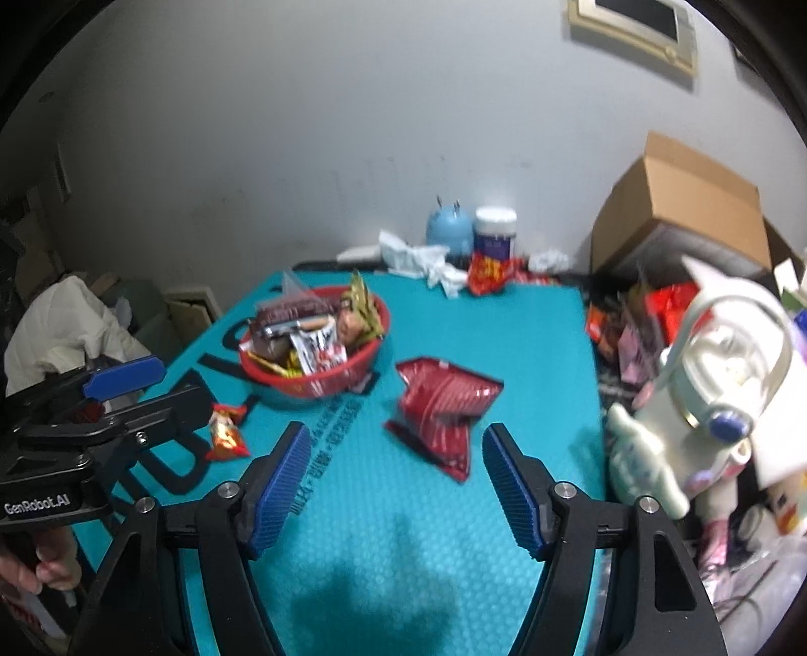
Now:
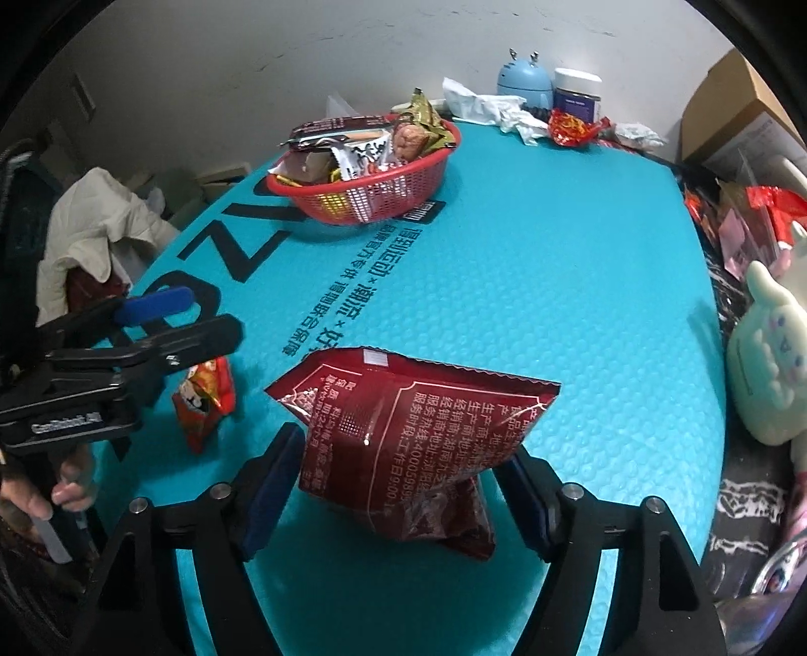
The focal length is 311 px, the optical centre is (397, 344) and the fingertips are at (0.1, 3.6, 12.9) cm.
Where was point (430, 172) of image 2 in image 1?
[367, 358]
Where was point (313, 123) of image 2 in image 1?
[275, 314]
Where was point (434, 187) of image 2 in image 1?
[370, 361]
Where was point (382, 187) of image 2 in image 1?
[330, 377]
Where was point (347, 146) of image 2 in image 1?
[302, 334]
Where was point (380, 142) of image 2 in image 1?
[327, 331]
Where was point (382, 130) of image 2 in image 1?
[328, 317]
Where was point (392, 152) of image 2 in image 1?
[336, 338]
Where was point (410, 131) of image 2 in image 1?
[349, 320]
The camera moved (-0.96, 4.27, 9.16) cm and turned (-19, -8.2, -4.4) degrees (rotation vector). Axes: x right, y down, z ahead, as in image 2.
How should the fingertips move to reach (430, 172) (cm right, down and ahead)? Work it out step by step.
Same point in image 1: (367, 358)
Lens distortion: too large to triangulate
Estimated depth ≈ 21.7 cm
Right of the camera ≈ 2.6 cm
Down from the camera ≈ -13.5 cm
Offset = (right, down, depth) - fingertips = (2.6, -13.5, 21.7) - (0.1, 3.6, 12.9) = (2.5, -17.1, 8.8) cm
If I closed now, would that point be between the fingertips? no
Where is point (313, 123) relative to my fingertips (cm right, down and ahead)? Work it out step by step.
Same point in image 1: (275, 314)
Lens distortion: too large to triangulate
Estimated depth ≈ 20.2 cm
Right of the camera ≈ -6.9 cm
Down from the camera ≈ -18.1 cm
Offset = (right, down, depth) - fingertips = (-6.9, -18.1, 20.2) - (0.1, 3.6, 12.9) = (-7.0, -21.7, 7.3) cm
If I closed now, would that point be between the fingertips? no
